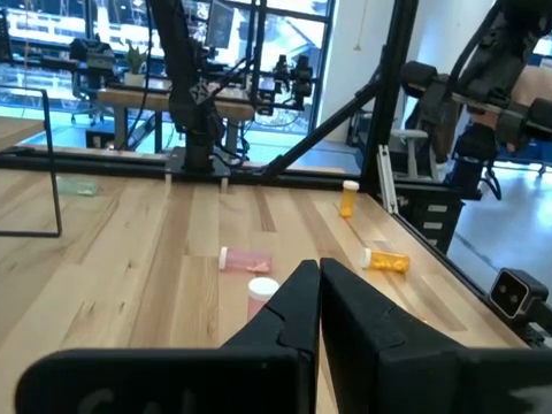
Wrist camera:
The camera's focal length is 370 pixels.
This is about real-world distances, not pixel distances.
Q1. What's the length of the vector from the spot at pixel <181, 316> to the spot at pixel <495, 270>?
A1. 2.58 m

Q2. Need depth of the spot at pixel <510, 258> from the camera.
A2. 2.61 m

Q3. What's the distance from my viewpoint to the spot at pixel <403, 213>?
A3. 0.85 m

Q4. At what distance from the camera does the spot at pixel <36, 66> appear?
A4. 3.62 m

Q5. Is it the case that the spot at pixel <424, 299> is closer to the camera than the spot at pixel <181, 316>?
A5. No

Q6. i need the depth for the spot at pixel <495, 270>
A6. 2.41 m

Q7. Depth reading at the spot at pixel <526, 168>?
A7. 5.18 m

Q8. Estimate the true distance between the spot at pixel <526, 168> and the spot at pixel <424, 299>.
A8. 5.85 m

